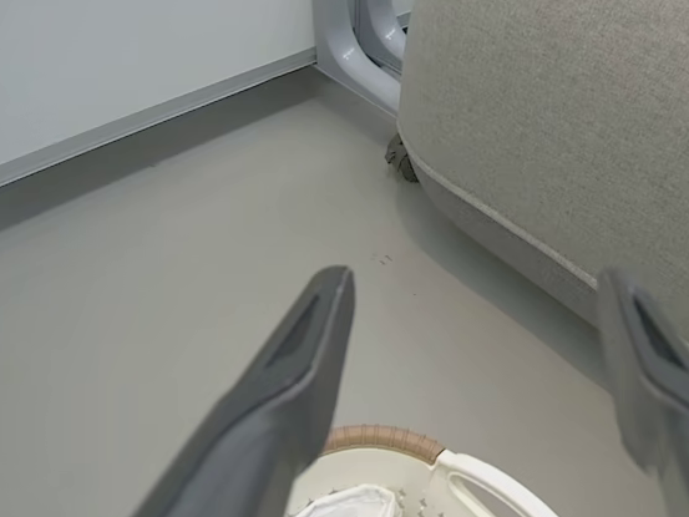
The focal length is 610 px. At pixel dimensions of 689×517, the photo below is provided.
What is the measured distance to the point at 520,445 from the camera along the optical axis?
1.648 feet

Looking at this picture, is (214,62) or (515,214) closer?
(515,214)

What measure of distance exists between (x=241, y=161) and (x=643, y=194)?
1.659 feet

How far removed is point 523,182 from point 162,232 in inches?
15.62

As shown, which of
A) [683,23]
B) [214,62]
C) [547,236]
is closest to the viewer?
[683,23]

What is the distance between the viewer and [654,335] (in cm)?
9.4

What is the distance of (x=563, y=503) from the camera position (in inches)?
18.28

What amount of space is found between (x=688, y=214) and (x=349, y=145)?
1.612 ft

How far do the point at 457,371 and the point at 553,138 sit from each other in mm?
237

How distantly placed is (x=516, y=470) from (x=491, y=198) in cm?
23.4

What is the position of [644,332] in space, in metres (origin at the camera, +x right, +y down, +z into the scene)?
(0.051, 0.012, 0.095)

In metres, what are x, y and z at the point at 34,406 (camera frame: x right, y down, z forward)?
(-0.256, 0.125, 0.549)

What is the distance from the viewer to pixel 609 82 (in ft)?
1.257

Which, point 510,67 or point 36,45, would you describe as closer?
point 510,67

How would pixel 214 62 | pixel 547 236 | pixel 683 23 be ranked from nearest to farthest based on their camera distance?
pixel 683 23 < pixel 547 236 < pixel 214 62

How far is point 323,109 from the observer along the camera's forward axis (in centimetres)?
84.9

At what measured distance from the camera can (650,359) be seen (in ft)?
0.295

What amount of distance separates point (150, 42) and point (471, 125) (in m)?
0.361

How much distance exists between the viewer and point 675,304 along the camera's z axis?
40.4 cm

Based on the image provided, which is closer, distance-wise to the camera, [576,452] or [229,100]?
[576,452]

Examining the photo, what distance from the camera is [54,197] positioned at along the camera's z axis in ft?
2.382

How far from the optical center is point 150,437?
1.717 feet

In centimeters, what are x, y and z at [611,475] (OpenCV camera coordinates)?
(22.7, 18.5, 47.8)
